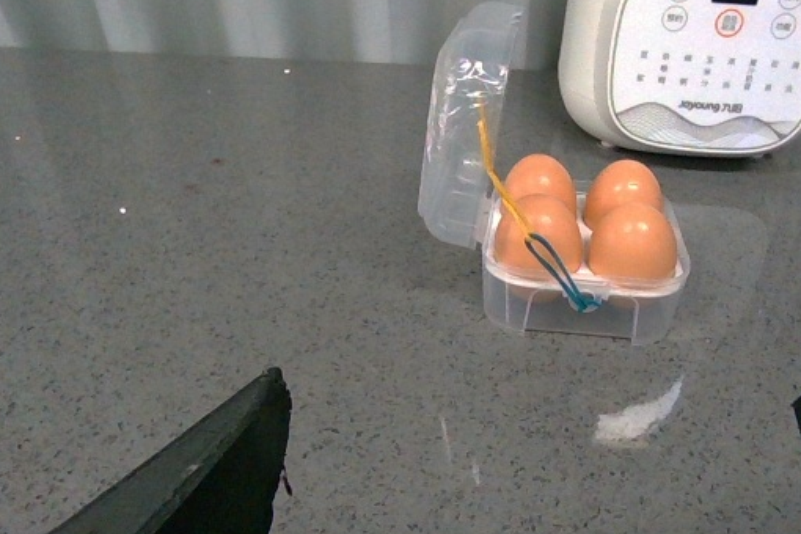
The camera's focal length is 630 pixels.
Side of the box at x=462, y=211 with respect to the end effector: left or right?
Left.
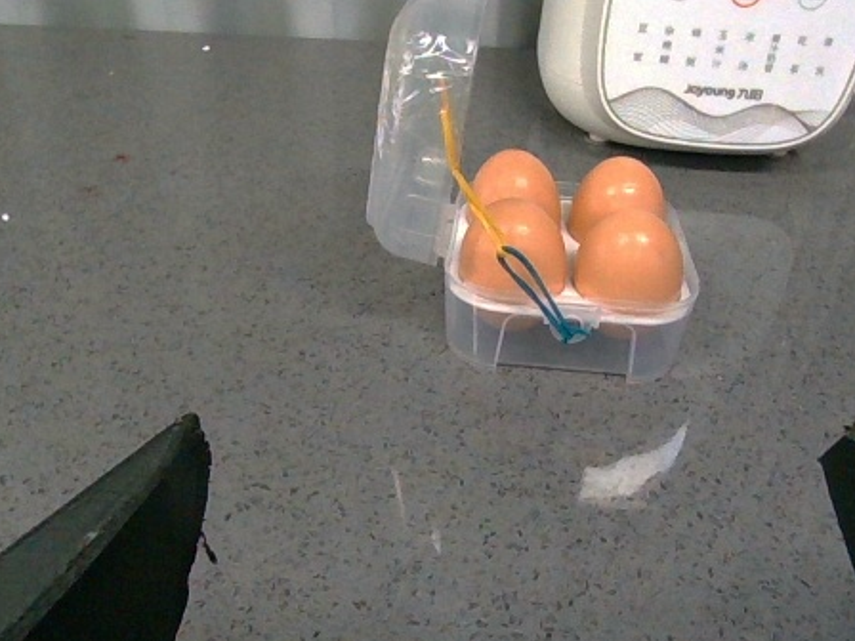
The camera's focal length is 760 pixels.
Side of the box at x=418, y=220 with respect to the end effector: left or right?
Left.
